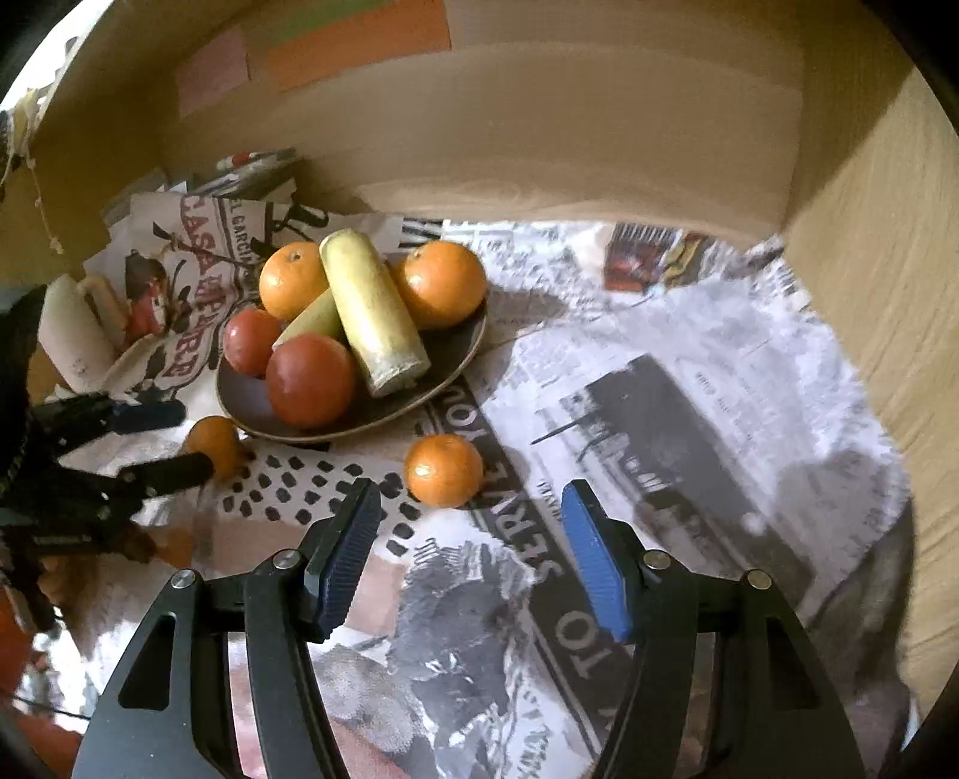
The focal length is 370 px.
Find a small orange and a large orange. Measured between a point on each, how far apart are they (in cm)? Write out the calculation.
Small orange: at (444, 466), depth ≈ 14.9 cm
Large orange: at (291, 277), depth ≈ 22.9 cm
Difference across the image ≈ 16.0 cm
Depth difference = 22.9 − 14.9 = 8.0 cm
Straight-line distance = √(difference across the image² + depth difference²) = √(16.0² + 8.0²) = 17.9 cm
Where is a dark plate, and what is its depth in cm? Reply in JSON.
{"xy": [451, 350], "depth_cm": 21.3}
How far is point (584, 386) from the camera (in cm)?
20.4
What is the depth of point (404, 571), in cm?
14.1
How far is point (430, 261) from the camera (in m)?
0.21
